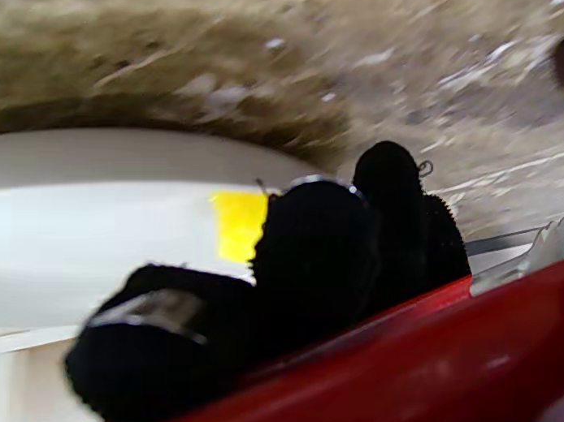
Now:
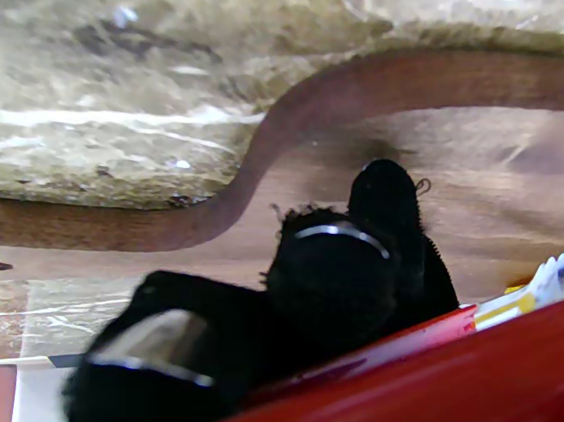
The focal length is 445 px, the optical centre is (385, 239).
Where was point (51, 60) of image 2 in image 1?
out of view
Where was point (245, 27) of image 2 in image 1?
out of view
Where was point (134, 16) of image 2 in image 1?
out of view
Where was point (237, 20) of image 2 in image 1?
out of view
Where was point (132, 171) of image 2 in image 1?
out of view
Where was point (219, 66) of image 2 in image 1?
out of view
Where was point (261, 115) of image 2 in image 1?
out of view
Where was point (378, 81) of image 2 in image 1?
out of view
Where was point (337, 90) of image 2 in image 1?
out of view
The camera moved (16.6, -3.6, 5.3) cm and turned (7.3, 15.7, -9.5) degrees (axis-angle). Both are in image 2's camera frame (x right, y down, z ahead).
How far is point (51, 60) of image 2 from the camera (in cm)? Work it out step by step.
Same point in image 1: out of view, so can't triangulate
Estimated depth ≈ 8.4 cm
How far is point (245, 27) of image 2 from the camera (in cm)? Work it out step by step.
Same point in image 1: out of view, so can't triangulate
Estimated depth ≈ 8.3 cm
